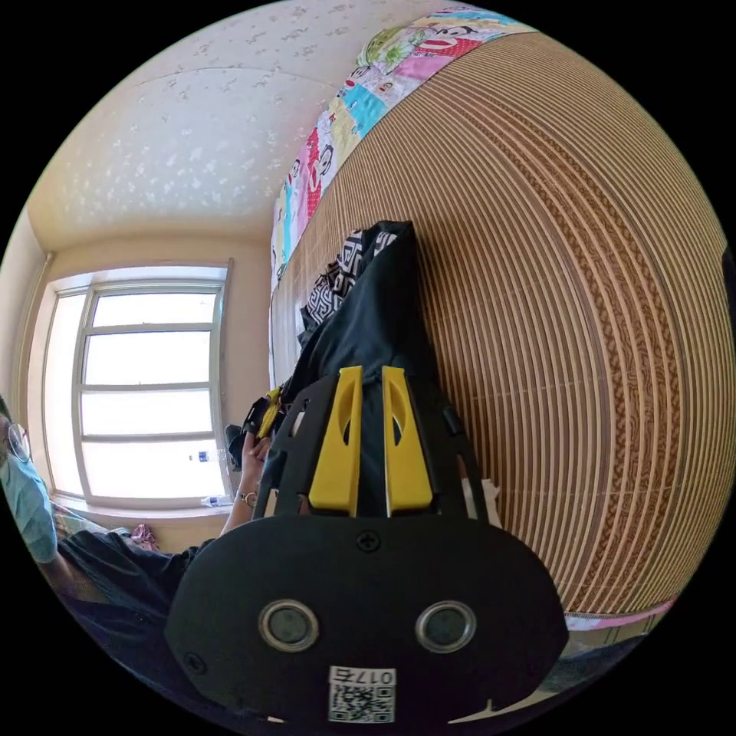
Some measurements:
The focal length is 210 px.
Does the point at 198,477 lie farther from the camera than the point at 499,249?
Yes.
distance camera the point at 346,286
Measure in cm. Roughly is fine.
Approx. 35 cm.
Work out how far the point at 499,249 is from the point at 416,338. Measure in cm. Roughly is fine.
Approx. 12 cm.
